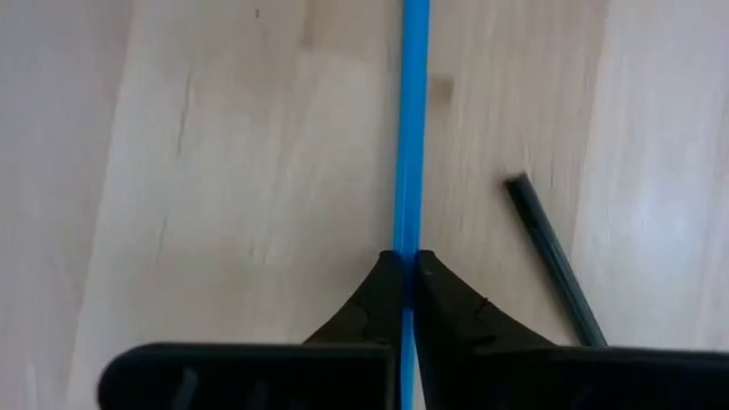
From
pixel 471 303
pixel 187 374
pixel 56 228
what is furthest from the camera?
pixel 56 228

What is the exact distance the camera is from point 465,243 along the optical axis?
10.2cm

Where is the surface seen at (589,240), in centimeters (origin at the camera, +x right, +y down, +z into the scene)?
(6.3, 0.9, 10.5)

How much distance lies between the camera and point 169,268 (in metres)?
0.098

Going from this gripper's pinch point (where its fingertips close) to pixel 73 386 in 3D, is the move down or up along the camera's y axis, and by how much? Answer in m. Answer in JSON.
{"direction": "down", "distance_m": 0.029}

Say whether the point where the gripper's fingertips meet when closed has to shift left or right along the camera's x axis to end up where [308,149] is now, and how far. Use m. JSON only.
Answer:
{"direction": "left", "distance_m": 0.026}

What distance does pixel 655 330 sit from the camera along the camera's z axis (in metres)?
0.109

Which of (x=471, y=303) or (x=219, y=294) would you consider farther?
(x=219, y=294)

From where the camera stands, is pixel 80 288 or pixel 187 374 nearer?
pixel 187 374

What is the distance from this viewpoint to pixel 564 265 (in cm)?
10.5

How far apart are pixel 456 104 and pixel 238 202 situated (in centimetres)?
6.4

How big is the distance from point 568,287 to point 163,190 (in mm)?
115

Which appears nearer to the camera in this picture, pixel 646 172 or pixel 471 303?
pixel 471 303

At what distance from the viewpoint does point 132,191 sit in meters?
0.095

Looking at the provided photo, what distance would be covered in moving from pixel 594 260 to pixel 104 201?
13.5 cm

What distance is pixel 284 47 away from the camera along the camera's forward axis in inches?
3.78

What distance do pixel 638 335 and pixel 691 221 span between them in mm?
37

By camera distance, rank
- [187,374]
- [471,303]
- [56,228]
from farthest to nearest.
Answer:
1. [56,228]
2. [471,303]
3. [187,374]

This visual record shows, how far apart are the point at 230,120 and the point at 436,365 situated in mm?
77

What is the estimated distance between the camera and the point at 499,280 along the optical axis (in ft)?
0.342

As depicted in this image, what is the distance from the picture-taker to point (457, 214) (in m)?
0.101

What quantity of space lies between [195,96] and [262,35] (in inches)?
0.92

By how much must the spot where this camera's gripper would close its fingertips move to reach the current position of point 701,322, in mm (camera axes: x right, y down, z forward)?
(91, 15, 1)

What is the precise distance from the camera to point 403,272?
9.7 centimetres

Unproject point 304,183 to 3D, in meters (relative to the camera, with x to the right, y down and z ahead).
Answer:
(-0.017, -0.007, 0.100)

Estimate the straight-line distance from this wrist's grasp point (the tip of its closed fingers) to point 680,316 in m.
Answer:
0.085

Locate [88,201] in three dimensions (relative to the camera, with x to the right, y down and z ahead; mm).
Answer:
(-72, -2, 95)
